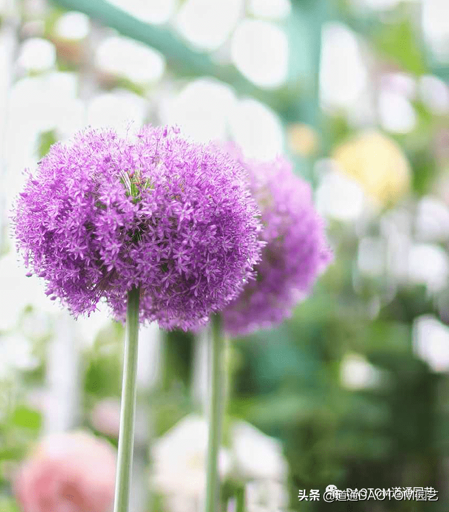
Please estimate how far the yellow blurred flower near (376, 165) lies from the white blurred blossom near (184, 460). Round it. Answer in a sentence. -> The straight-line distance between the yellow blurred flower near (376, 165) and the white blurred blossom near (184, 460) is 56 centimeters.
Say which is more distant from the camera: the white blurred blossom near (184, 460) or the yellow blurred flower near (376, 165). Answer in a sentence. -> From the camera's viewpoint, the farther of the white blurred blossom near (184, 460) and the yellow blurred flower near (376, 165) is the yellow blurred flower.
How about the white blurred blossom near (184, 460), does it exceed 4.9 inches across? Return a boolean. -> False
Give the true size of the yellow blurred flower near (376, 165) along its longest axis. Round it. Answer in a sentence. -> Along its longest axis, the yellow blurred flower near (376, 165) measures 11 centimeters.
